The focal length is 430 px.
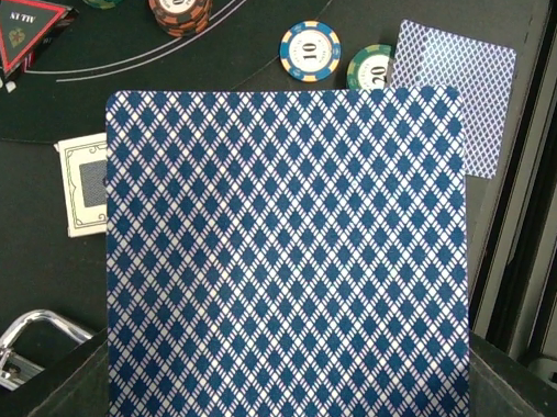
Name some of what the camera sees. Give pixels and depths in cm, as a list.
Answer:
- blue-backed card (289, 279): 7.4 cm
- blue-and-white chip (309, 46): 28.0 cm
- red triangle marker (24, 21): 29.6 cm

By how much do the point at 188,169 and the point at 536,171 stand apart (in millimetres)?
279

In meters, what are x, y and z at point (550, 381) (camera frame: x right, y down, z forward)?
(0.161, 0.102, 0.254)

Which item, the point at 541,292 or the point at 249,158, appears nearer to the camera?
the point at 249,158

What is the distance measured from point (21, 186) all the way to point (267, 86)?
18.9cm

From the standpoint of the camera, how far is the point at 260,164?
7.4 cm

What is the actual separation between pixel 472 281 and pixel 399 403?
23.9 cm

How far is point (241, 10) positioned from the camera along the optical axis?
289mm

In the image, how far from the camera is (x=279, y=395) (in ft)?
0.241

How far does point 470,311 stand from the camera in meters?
0.285

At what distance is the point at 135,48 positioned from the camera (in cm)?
29.7

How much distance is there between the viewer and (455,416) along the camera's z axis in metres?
0.072

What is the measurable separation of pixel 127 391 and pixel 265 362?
0.023 metres

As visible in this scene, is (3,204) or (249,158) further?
(3,204)

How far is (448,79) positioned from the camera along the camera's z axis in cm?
26.6

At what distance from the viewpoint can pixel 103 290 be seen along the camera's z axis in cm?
29.8

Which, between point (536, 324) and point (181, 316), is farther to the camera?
point (536, 324)

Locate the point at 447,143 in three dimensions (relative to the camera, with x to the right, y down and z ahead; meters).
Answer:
(0.029, -0.011, 0.073)
